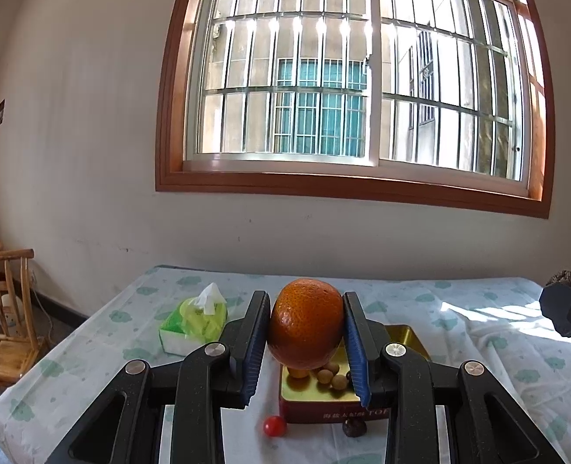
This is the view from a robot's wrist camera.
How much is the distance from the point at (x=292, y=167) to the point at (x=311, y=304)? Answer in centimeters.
81.0 centimeters.
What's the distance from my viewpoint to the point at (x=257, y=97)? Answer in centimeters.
99.0 centimeters.
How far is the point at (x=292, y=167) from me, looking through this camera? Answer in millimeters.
875 millimeters.
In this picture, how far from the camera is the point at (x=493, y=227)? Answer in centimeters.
75.2 centimeters.
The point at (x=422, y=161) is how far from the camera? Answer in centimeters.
95.3 centimeters.
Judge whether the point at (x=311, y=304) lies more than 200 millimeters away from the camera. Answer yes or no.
No.
